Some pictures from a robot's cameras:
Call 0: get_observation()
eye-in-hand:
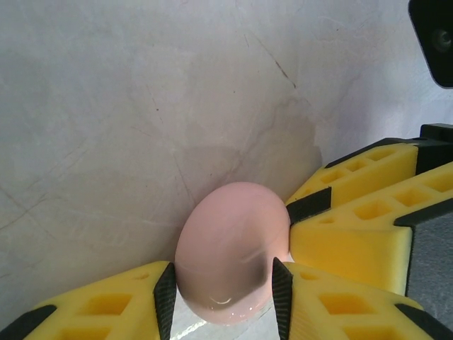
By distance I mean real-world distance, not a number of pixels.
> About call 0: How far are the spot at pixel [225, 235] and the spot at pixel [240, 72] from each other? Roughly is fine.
6cm.
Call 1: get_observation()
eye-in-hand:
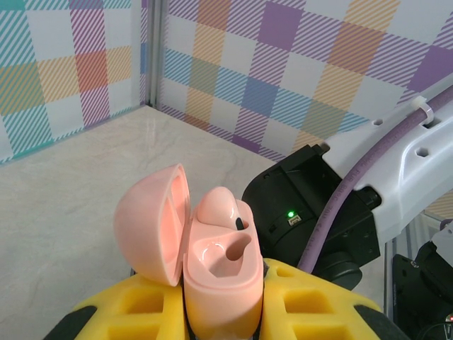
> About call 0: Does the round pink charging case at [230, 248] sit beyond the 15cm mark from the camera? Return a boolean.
False
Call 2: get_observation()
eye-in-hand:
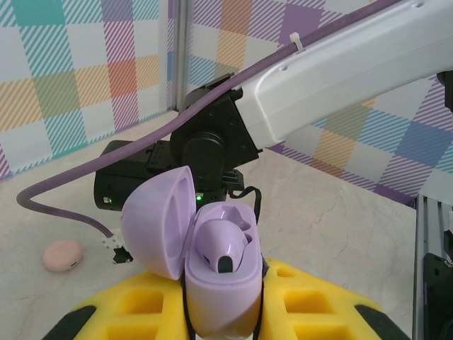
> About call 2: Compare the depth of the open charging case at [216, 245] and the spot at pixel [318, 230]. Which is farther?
The spot at pixel [318, 230].
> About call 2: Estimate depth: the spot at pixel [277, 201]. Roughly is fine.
58cm.
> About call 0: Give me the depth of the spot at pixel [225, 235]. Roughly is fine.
8cm.
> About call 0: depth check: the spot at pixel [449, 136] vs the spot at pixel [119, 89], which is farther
The spot at pixel [449, 136].
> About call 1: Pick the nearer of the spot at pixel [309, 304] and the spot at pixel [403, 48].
The spot at pixel [309, 304].
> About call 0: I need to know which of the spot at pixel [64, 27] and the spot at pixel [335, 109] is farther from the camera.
The spot at pixel [335, 109].
